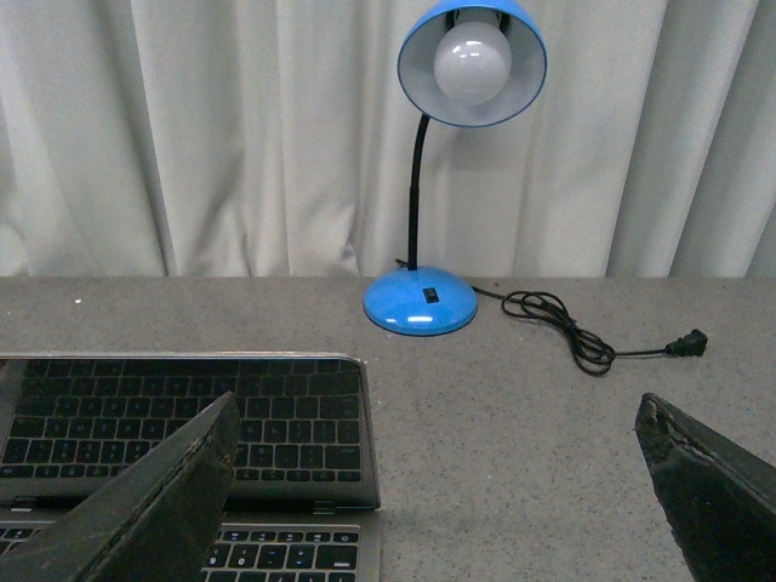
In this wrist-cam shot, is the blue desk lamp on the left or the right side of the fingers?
Right.
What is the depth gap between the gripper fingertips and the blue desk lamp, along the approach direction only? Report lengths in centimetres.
33.0 cm.
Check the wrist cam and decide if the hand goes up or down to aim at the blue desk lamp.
Up.
